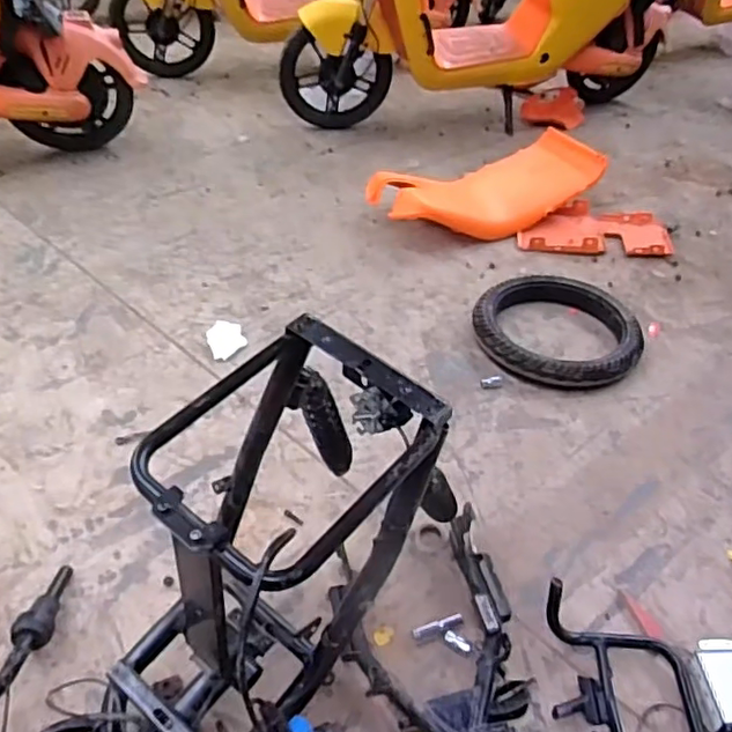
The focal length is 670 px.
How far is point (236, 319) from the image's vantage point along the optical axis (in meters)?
1.522

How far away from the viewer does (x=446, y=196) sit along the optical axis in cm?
182.3

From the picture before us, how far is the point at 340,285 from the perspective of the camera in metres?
1.635

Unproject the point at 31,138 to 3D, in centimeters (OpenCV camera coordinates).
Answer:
(-103.0, -70.4, 212.1)

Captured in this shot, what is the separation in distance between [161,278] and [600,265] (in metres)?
1.128

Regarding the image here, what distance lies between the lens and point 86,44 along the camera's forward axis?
194.4cm

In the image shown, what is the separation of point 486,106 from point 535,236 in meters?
0.965

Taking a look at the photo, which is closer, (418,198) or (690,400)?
(690,400)

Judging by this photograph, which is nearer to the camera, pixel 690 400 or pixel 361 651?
pixel 361 651

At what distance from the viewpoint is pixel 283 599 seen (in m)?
1.007

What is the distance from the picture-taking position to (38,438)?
1.252m

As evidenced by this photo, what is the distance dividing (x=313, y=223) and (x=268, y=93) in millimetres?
1069

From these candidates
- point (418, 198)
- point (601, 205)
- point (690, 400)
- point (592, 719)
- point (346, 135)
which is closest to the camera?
point (592, 719)

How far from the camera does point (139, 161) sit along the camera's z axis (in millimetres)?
2145

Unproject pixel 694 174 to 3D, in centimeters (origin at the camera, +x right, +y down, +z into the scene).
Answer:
(111.5, -65.2, 223.7)

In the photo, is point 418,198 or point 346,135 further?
point 346,135

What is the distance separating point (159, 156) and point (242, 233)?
1.772 feet

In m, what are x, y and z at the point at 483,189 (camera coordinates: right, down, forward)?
(0.335, -0.500, 1.887)

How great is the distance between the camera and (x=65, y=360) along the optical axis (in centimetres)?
142.5

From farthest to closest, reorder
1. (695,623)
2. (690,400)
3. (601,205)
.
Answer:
(601,205) > (690,400) > (695,623)

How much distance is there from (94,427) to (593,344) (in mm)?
1058

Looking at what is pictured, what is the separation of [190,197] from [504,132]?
3.824 feet

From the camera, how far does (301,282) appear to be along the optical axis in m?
1.657
